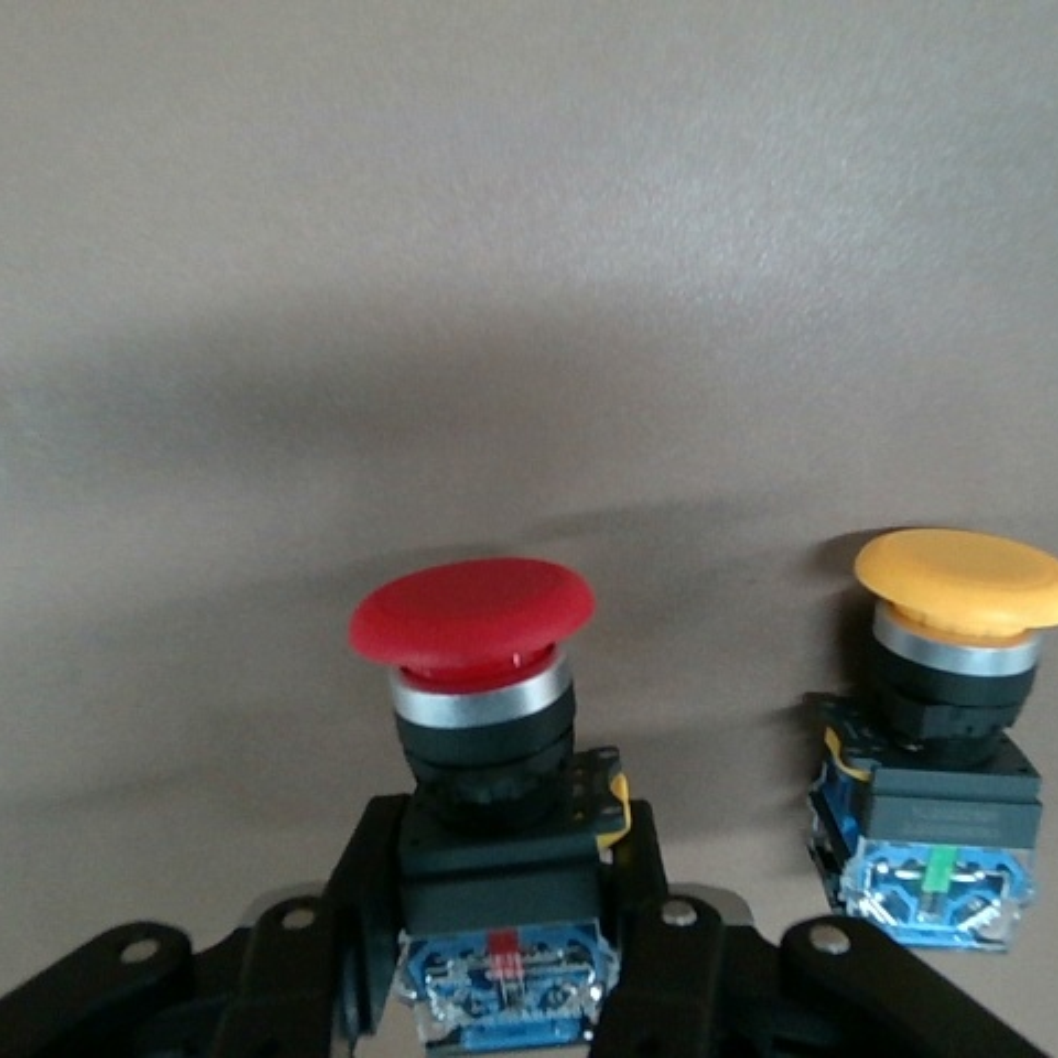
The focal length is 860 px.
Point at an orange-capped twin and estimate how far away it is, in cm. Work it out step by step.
Location: (966, 585)
Endpoints: (822, 717), (1022, 752)
Span in pixels = √((1022 − 822)² + (752 − 717)²) = 203 px
Real span ≈ 3.7 cm
Distance from the camera = focal length × real span / span in pixels = 860 × 3.7 / 203 = 15.7 cm
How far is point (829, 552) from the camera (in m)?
0.17
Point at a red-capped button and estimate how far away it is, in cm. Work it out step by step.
Location: (472, 611)
Endpoints: (349, 624), (585, 624)
Span in pixels = 585 − 349 = 236 px
Real span ≈ 3.7 cm
Distance from the camera = focal length × real span / span in pixels = 860 × 3.7 / 236 = 13.5 cm
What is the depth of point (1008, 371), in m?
0.16
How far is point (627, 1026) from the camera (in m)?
0.09
